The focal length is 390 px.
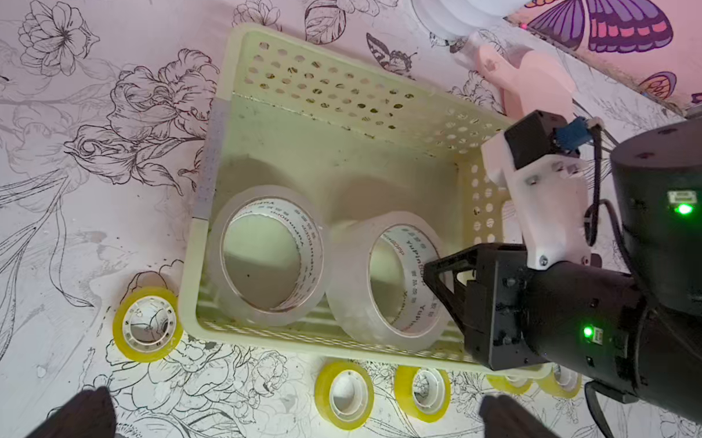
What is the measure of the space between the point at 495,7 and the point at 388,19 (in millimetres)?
114

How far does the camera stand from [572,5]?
586mm

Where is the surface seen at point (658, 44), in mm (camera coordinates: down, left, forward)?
(-249, -457, 644)

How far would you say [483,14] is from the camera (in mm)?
440

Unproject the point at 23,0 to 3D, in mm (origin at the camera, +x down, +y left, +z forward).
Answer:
(-166, 266, 274)

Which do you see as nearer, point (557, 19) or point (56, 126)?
point (56, 126)

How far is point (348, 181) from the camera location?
15.11 inches

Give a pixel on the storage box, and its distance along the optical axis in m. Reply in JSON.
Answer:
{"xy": [336, 91], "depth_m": 0.348}

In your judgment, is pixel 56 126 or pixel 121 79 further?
pixel 121 79

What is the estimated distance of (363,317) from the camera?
31.4 cm

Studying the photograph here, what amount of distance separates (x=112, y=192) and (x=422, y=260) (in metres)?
0.264

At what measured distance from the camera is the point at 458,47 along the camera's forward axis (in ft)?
1.661

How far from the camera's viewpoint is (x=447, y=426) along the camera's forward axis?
0.385m

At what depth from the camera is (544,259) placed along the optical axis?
0.826ft

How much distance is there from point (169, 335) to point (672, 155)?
0.291 m

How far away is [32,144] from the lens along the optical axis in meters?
0.260

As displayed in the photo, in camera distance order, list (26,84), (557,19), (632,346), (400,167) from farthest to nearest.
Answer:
(557,19), (400,167), (26,84), (632,346)

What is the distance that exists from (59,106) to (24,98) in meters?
0.024
